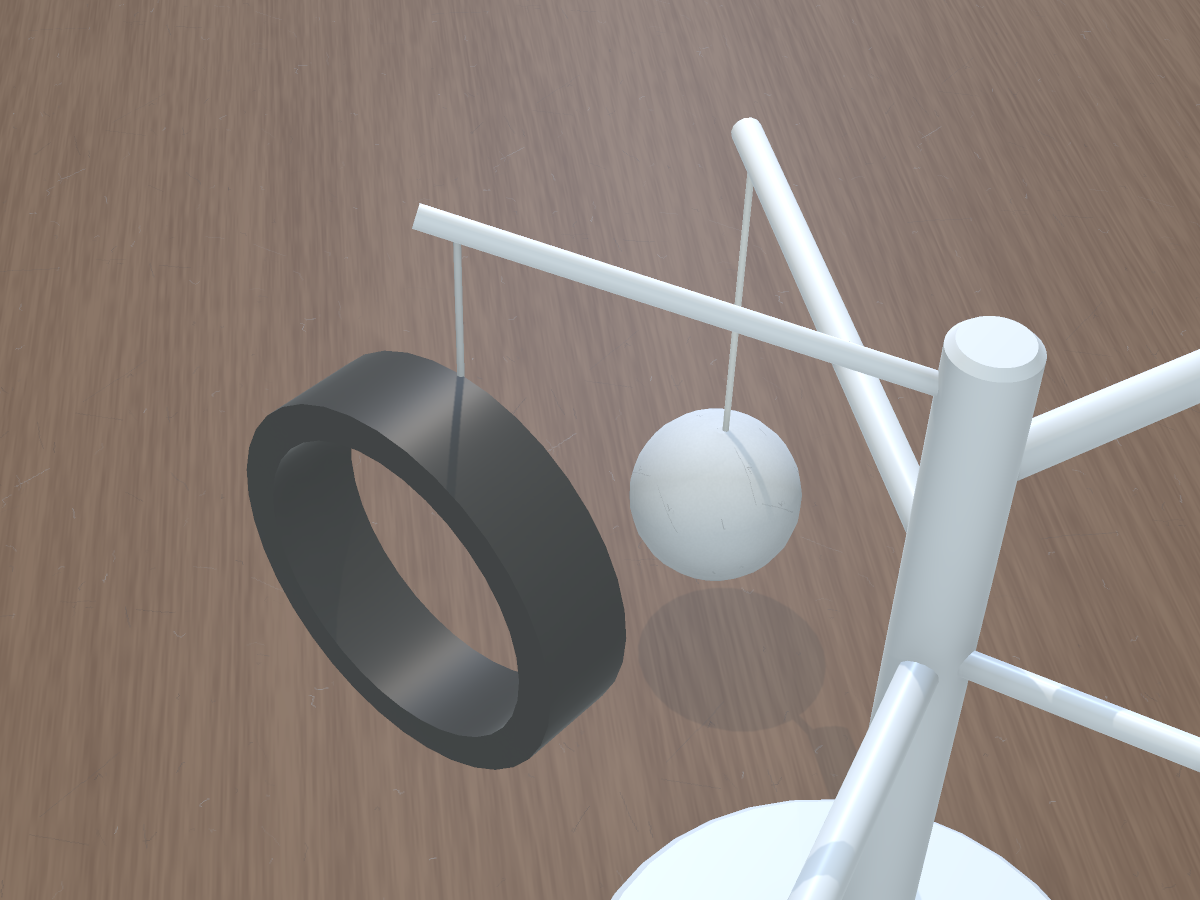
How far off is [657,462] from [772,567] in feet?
0.334

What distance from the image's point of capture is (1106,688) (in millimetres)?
654

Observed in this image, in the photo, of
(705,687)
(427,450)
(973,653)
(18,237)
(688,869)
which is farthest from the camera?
(18,237)

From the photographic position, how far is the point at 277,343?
0.778 m

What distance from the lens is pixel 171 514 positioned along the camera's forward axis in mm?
703

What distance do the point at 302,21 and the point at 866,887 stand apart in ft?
2.054

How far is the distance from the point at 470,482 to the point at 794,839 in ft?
0.830

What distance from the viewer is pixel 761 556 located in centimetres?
61.1

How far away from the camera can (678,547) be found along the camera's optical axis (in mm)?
607

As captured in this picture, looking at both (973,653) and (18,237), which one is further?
(18,237)

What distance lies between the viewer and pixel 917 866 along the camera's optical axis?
1.574ft

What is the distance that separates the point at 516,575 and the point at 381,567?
0.087m

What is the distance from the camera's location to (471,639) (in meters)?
0.662

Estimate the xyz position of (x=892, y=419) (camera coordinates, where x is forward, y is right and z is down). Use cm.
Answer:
(44.8, 6.9, -0.7)

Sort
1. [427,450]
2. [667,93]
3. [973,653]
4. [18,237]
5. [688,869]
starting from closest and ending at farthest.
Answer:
[427,450] < [973,653] < [688,869] < [18,237] < [667,93]

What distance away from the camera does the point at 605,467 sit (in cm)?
72.9

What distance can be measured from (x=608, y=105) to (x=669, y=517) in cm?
36.7

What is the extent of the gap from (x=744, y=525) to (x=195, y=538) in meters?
0.216

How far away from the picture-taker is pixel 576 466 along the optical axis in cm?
72.9

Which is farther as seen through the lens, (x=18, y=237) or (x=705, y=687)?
(x=18, y=237)

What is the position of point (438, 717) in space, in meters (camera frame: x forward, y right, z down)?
(0.434, -0.037, 0.061)

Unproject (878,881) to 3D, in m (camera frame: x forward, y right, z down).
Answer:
(0.480, 0.071, 0.109)

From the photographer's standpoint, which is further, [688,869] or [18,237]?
[18,237]
